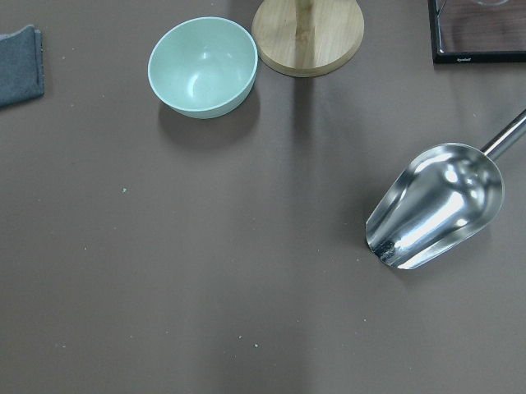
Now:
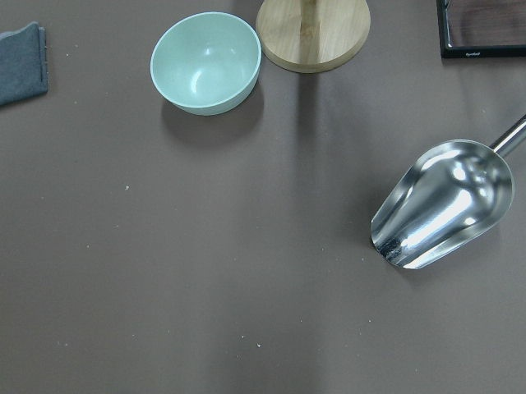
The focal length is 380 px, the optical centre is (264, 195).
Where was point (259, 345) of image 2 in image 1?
[256, 345]
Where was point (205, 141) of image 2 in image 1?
[201, 144]
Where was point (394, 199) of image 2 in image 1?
[389, 201]
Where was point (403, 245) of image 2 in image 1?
[396, 246]
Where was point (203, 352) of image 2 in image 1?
[201, 353]
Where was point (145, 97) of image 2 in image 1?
[142, 100]
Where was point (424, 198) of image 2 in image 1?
[417, 200]
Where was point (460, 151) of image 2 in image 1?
[452, 154]
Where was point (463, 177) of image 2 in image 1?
[455, 180]
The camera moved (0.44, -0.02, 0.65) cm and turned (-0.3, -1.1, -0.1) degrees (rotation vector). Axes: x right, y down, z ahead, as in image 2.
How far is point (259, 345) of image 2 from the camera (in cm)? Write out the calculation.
In image 1: (256, 345)
Lens distortion: small
With the camera's turn undone = (256, 345) rotated by (0.3, 1.1, 0.1) degrees = (263, 343)
Disparity in x = 263 − 259 = 4 px, too small to triangulate
Depth ≈ 40.0 cm
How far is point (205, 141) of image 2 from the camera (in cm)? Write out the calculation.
In image 1: (201, 144)
Lens distortion: small
With the camera's turn undone = (201, 144) rotated by (0.3, 1.1, 0.1) degrees = (209, 142)
Disparity in x = 209 − 205 = 4 px, too small to triangulate
Depth ≈ 47.9 cm
